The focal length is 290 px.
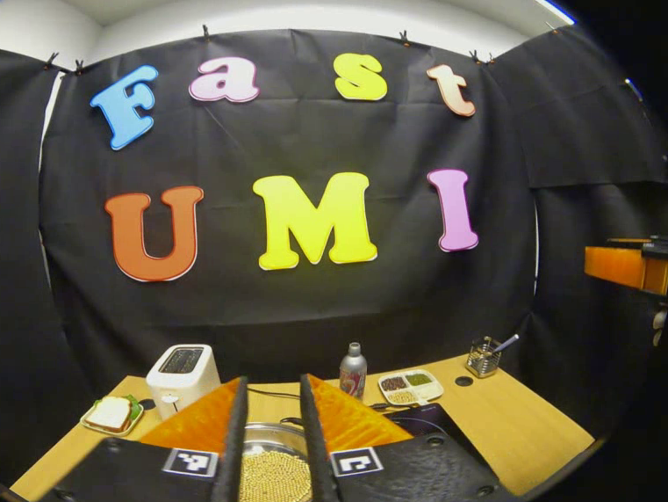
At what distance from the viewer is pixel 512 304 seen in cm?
84.4

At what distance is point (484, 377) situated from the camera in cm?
57.2

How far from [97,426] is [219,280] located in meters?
0.55

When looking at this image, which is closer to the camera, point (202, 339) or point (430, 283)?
point (202, 339)

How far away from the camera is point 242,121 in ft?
2.35

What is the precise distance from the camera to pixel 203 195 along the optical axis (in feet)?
2.29

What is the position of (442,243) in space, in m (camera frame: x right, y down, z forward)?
(0.348, -0.029, 0.847)

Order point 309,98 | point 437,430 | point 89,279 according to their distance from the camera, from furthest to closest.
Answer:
point 309,98 > point 89,279 > point 437,430

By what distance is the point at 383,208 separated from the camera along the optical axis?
81.9 centimetres

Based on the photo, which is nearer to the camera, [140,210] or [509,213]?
[140,210]

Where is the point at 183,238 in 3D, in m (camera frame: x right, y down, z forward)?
(-0.405, -0.041, 0.684)

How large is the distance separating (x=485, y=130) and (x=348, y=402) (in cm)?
108.1

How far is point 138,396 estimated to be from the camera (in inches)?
19.45

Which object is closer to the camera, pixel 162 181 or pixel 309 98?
pixel 162 181

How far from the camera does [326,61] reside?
0.77 meters

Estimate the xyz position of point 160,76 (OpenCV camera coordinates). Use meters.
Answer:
(-0.517, -0.659, 0.611)

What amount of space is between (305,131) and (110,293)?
795mm

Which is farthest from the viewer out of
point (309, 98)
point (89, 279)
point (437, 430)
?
point (309, 98)

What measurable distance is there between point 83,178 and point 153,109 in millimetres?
321

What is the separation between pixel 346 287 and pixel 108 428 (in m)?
0.74

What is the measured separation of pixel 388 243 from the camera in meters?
0.82

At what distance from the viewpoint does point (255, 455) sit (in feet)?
1.19

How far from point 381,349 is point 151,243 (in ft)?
2.55
